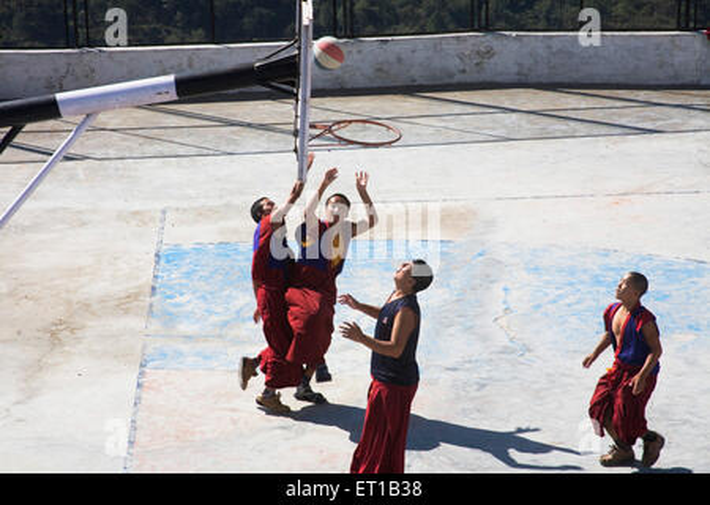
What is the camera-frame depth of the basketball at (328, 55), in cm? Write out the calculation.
Edge pixels: (328, 36), (328, 70)
Real span across the line of sight ≈ 26.7 cm
Span in the image = 70 - 36 = 34 px
Focal length ≈ 2060 px
Depth = focal length * real span / span in the image = 2060 * 26.7 / 34 = 1617.7 cm
